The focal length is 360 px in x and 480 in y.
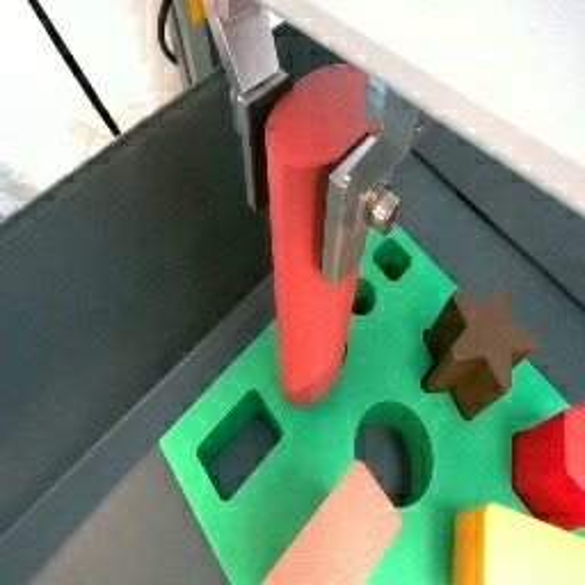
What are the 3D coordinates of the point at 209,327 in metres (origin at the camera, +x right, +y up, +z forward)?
(-0.070, -0.024, 0.324)

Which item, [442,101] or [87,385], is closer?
[442,101]

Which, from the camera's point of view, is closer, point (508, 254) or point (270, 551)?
point (270, 551)

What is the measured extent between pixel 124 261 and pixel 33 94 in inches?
4.35

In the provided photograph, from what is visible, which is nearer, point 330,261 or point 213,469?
point 330,261

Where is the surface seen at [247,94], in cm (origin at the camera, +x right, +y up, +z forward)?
(-1.3, 5.2, 12.4)

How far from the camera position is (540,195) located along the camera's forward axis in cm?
33.8

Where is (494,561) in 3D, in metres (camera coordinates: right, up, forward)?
(0.102, -0.098, 0.172)

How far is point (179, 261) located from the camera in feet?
0.912

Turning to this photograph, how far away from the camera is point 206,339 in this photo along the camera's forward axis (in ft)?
1.067

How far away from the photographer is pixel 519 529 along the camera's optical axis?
0.579ft

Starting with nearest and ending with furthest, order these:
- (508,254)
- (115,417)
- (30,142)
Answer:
(30,142) → (115,417) → (508,254)

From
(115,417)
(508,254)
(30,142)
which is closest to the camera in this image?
(30,142)

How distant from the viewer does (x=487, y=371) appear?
211mm

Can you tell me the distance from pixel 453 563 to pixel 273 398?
5.26 inches

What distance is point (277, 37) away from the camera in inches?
10.11

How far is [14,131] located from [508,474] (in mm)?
384

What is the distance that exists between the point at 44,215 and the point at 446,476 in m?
0.278

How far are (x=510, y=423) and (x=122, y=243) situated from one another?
284 millimetres

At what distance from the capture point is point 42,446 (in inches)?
10.29

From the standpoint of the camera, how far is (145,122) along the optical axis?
0.736 ft

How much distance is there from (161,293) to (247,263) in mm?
82

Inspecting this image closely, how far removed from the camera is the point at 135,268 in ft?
0.842
